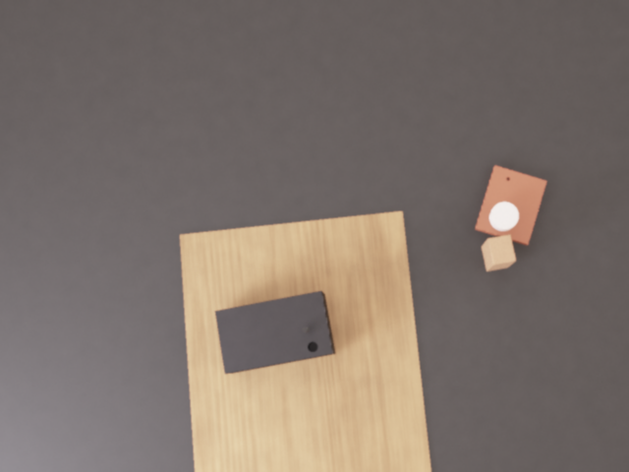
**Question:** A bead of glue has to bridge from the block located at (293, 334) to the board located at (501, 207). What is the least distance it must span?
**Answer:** 7.7 inches

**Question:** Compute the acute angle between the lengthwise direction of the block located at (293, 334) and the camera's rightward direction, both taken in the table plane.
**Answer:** 10°

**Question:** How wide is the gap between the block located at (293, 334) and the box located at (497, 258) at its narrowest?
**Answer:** 7.6 inches

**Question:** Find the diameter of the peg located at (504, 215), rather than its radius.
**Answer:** 1.3 inches

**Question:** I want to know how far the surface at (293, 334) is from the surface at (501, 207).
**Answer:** 11.1 inches

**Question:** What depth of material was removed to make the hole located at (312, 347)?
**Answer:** 0.8 inches

